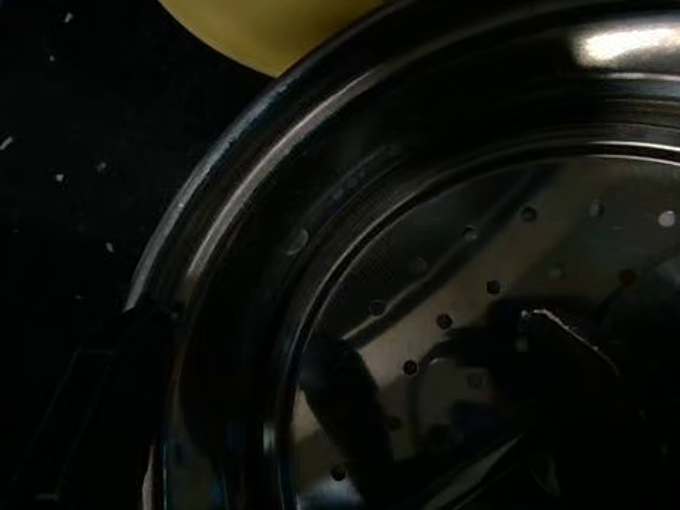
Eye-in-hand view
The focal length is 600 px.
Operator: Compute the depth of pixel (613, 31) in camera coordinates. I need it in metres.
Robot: 0.115 m
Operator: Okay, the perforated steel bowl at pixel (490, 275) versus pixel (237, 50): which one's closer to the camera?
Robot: the perforated steel bowl at pixel (490, 275)
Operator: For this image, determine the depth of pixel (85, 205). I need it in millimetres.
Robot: 201 mm
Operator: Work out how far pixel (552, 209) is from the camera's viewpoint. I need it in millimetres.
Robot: 135 mm
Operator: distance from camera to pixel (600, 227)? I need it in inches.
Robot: 5.2 in
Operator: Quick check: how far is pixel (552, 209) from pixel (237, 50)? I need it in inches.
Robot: 4.0 in
